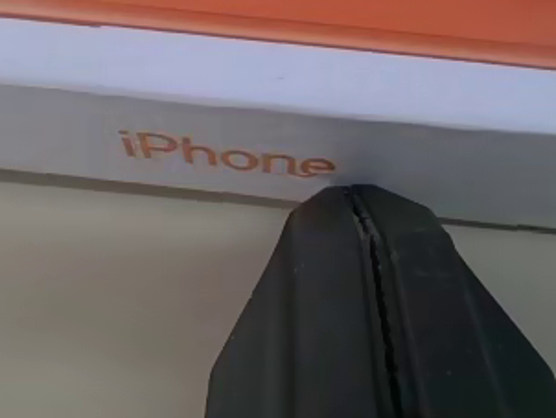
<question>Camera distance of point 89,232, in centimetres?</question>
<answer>Around 10.6 centimetres.</answer>
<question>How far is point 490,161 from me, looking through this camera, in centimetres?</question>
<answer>The camera is 8.4 centimetres from point 490,161.</answer>
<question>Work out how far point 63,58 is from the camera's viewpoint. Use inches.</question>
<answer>3.2 inches from the camera.</answer>
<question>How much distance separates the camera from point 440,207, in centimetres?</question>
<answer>That's 9.5 centimetres.</answer>
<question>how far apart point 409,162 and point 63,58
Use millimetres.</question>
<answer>roughly 42 millimetres</answer>
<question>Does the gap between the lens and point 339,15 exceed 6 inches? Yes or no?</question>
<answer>no</answer>
